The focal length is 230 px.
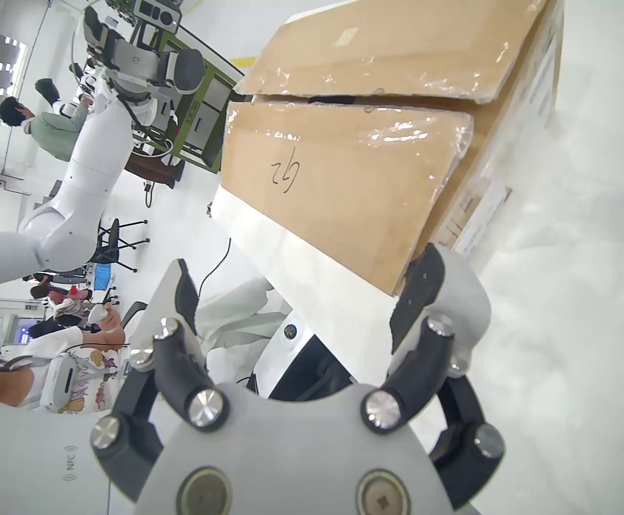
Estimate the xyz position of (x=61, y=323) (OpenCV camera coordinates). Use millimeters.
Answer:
(-3047, 940, 2815)

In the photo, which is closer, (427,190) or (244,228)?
(427,190)

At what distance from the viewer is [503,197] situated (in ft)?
0.805

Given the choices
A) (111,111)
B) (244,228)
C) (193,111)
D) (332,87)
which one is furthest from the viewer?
(193,111)

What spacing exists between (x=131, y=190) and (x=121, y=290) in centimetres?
162.6

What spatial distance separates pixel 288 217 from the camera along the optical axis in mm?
245

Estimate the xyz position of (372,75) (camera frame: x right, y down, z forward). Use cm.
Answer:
(5.7, -13.8, 17.6)

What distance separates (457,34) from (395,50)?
0.145 feet

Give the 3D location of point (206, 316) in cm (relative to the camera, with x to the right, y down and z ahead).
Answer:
(-32.1, 22.8, 79.3)

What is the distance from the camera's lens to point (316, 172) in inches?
8.38

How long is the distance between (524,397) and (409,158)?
27.1cm

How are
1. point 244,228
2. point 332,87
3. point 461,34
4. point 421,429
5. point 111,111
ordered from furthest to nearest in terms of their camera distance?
point 244,228 > point 111,111 > point 421,429 > point 332,87 > point 461,34

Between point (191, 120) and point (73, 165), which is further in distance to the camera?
point (191, 120)

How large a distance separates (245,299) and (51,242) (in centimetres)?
56.9

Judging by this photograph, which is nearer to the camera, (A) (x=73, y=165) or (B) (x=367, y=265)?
(B) (x=367, y=265)

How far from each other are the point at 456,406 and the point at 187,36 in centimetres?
213.6

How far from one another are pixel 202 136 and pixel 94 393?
5.829 feet

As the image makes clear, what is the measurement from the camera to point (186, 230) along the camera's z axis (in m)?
2.407

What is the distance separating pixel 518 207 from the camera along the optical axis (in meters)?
0.239

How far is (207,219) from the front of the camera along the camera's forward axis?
2.141 m

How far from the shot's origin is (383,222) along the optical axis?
166 mm

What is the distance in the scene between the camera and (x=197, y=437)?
5.1 cm

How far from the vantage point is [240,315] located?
0.853 metres
